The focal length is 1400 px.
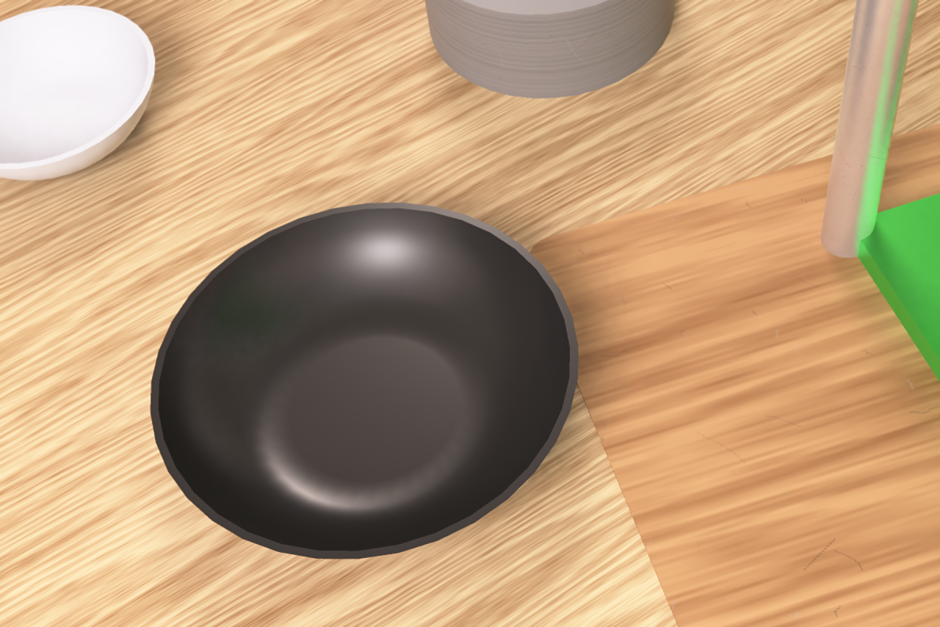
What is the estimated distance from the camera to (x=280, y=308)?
0.545 metres

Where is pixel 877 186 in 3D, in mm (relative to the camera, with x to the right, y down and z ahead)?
(151, -47, 516)

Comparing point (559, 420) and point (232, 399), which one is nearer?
point (559, 420)

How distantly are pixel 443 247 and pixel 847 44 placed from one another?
0.213 meters

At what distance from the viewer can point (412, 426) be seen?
1.692 ft

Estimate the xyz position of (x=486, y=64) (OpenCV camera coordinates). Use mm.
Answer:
(7, -109, 612)

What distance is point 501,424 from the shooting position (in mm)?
508

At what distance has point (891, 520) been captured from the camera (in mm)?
476

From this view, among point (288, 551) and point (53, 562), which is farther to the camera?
point (53, 562)

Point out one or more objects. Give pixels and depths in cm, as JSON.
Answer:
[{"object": "bowl", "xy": [364, 380], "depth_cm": 53.0}]

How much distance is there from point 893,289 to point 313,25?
0.299 m

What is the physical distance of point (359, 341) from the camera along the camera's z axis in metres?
0.542

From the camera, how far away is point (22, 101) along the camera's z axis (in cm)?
64.4

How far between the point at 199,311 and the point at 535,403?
0.435 ft

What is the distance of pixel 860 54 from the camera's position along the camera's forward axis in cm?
46.6

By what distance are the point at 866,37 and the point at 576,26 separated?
155 millimetres

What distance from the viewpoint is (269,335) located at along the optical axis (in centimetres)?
54.1

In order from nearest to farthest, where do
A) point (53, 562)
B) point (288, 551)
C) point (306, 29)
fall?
point (288, 551)
point (53, 562)
point (306, 29)
